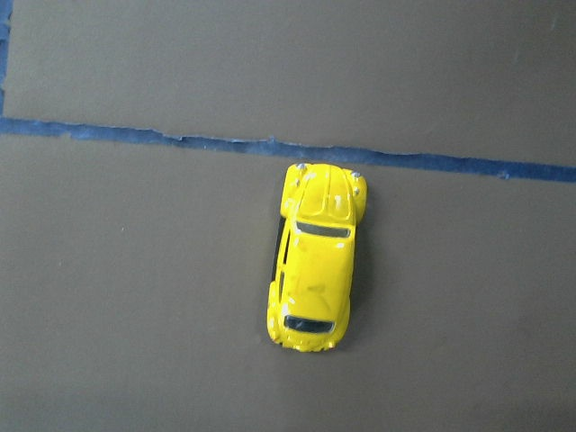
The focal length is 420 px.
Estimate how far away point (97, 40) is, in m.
0.236
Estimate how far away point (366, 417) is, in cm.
24.0
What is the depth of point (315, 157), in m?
0.239
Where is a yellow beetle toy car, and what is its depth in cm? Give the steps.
Location: (322, 206)
Opposite edges: (301, 350), (329, 165)
Size in the image = √((329 − 301)² + (350 − 165)²) = 187 px
True size ≈ 9.8 cm
Distance = focal length × true size ÷ size in the image = 420 × 9.8 ÷ 187 = 22.0 cm
